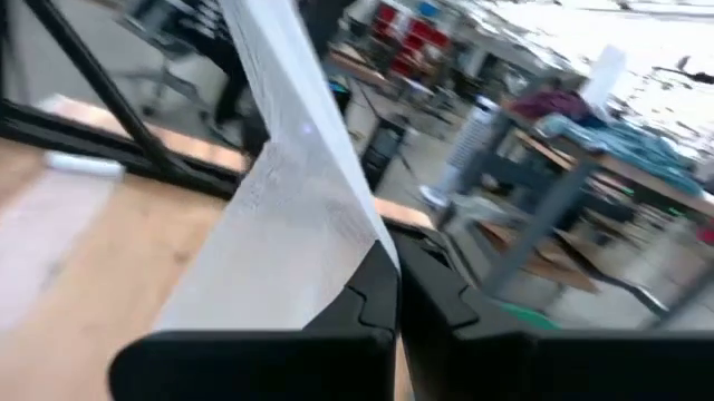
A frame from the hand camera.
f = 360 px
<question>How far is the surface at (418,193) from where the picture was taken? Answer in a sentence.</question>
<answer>Relative to the camera, the surface at (418,193) sits at a depth of 298.4cm.</answer>
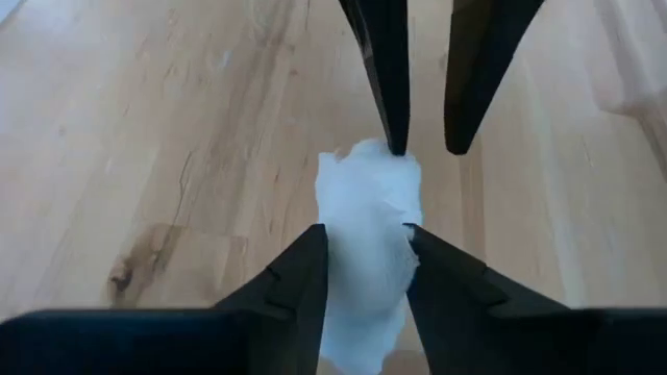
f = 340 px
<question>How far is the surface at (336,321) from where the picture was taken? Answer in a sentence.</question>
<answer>Relative to the camera, the surface at (336,321) sits at a depth of 9.9cm.</answer>
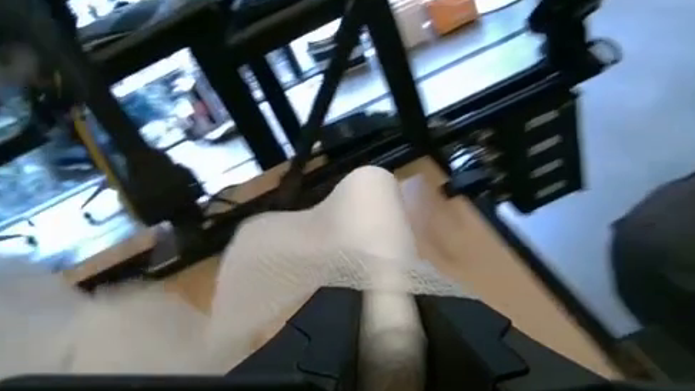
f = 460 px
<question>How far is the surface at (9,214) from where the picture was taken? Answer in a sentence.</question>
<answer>Relative to the camera, the surface at (9,214) sits at a depth of 300.5cm.</answer>
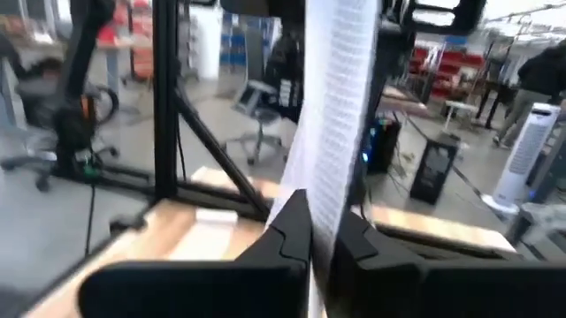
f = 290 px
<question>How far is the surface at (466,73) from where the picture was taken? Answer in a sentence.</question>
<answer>Relative to the camera, the surface at (466,73) sits at a depth of 446.1cm.</answer>
